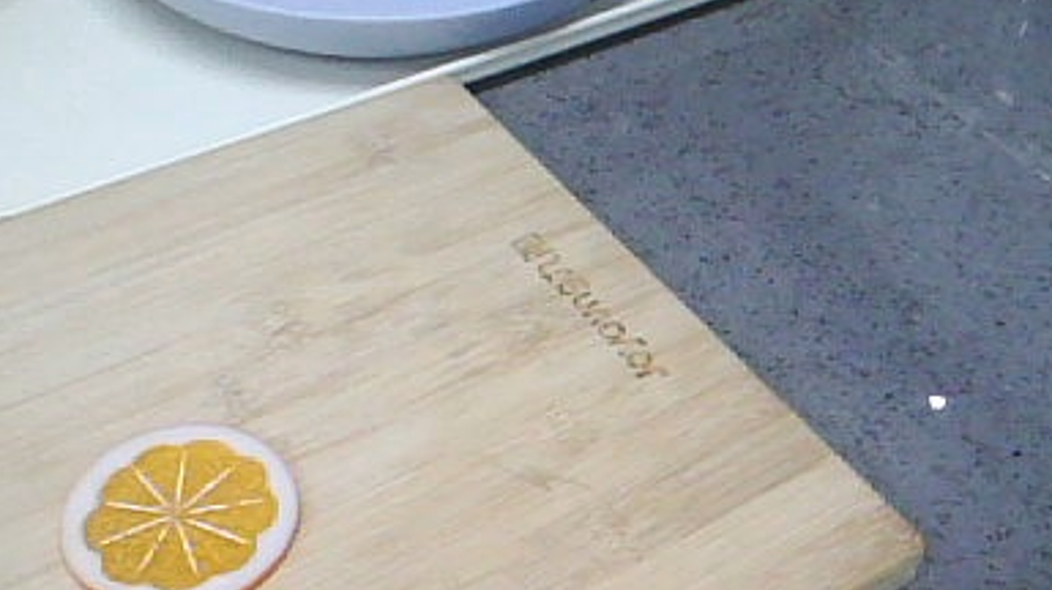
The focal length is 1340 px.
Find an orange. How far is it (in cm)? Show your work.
Location: (181, 514)
Opposite edges: (64, 520), (296, 520)
Size in the image = 296 - 64 = 232 px
Actual size ≈ 5.6 cm
Depth = focal length × actual size / size in the image = 1340 × 5.6 / 232 = 32.3 cm
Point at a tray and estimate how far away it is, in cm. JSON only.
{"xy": [50, 83], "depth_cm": 47.0}
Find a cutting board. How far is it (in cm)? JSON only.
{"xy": [572, 523], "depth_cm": 34.5}
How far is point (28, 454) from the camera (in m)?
0.35
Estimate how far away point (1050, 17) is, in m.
0.52
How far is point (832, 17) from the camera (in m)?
0.51
